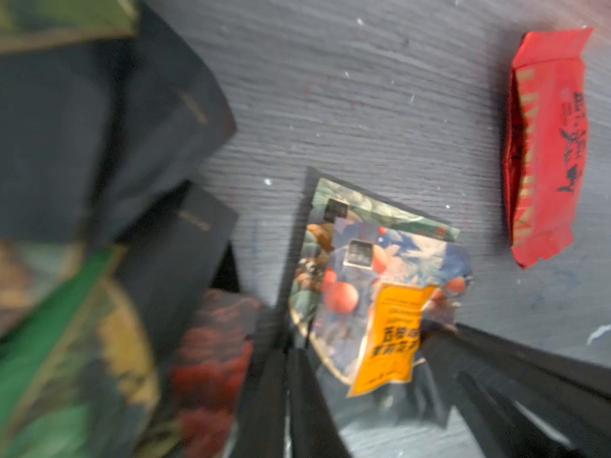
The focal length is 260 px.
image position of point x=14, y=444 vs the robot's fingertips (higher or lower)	lower
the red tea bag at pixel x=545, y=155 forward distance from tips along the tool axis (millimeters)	66
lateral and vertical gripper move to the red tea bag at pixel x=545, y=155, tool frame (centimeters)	13 right / 6 up
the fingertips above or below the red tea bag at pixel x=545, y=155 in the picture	below
